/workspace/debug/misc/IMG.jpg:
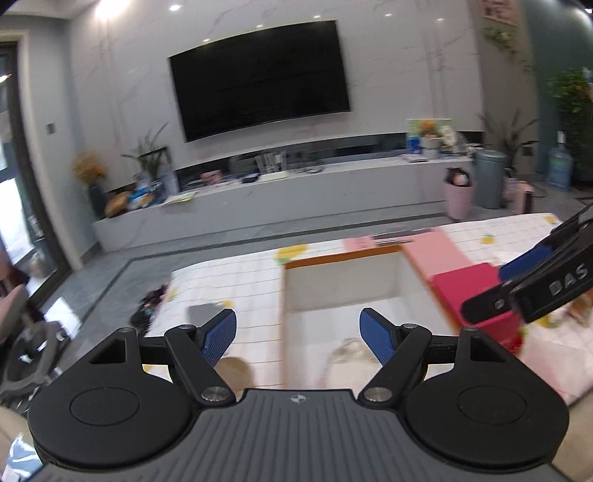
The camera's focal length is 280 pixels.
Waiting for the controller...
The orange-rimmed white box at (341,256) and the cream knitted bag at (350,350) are 6.5 inches apart.
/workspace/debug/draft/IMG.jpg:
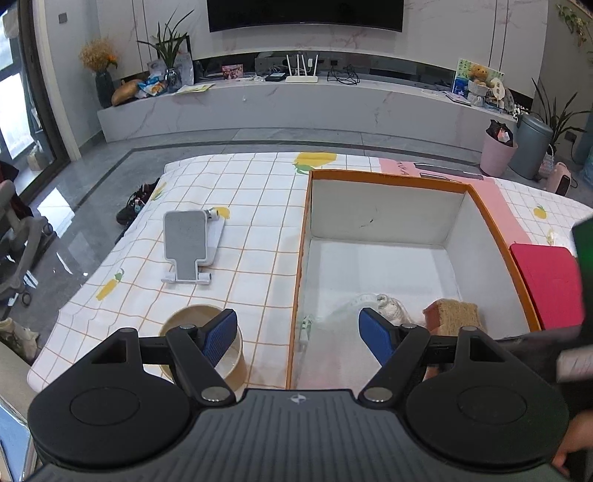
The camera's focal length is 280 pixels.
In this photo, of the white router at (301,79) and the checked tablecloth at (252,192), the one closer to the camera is the checked tablecloth.
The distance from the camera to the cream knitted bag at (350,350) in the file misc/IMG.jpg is 15.1 inches.
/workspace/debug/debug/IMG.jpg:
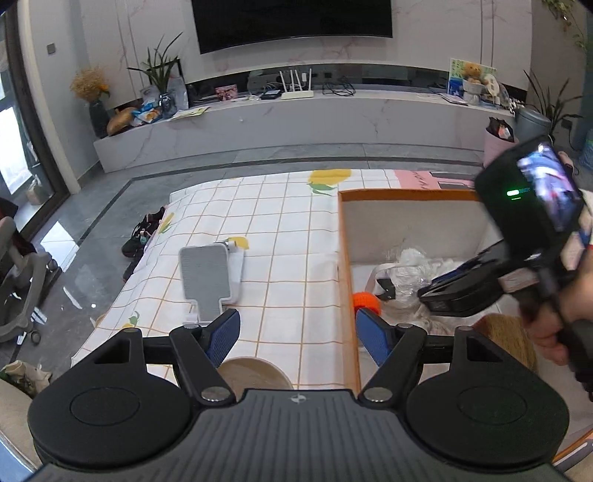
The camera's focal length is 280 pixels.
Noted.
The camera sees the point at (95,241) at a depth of 46.6 inches.
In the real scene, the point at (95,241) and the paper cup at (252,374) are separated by 56.7 inches, point to point.
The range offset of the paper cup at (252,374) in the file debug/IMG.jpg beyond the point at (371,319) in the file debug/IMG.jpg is 2.5 inches.
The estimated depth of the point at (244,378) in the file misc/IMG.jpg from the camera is 13.3 inches.
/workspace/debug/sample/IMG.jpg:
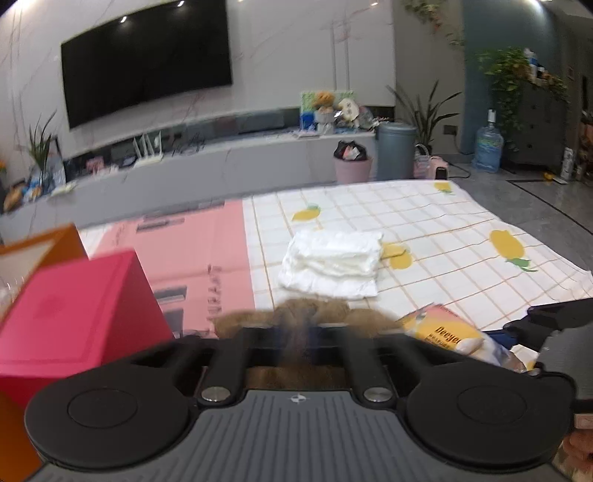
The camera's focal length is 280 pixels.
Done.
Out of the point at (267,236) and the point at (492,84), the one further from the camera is the point at (492,84).
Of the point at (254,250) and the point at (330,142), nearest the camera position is the point at (254,250).
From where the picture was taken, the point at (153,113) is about 59.6 inches away.
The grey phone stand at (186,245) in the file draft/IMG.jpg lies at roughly 13.2 inches from the camera.
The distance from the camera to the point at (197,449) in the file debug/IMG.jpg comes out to 1.7 inches.
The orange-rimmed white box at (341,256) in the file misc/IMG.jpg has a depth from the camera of 18.7 inches.
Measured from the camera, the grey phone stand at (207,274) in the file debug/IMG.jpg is 12.1 inches away.
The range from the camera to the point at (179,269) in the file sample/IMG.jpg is 14.3 inches.
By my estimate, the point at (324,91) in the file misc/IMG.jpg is 65.1 inches from the camera.
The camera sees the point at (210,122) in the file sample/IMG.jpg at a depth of 65.5 inches.
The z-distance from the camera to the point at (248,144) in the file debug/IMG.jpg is 65.7 inches.
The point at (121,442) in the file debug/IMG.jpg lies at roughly 1.5 inches from the camera.
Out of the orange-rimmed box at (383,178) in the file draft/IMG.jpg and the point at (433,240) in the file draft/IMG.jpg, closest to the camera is the orange-rimmed box at (383,178) in the file draft/IMG.jpg.
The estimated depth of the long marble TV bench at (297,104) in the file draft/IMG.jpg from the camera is 60.2 inches.
